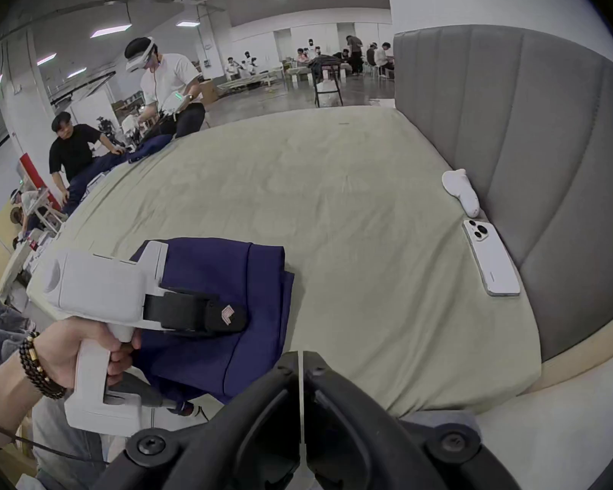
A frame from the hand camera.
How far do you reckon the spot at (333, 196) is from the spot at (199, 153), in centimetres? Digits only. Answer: 62.6
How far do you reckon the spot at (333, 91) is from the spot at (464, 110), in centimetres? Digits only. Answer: 280.3
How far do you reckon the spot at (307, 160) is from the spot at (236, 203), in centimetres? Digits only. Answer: 21.8
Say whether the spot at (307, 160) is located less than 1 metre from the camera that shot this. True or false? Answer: True.
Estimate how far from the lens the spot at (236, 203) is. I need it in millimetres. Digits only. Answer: 459
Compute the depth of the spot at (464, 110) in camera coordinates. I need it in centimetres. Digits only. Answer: 33.8
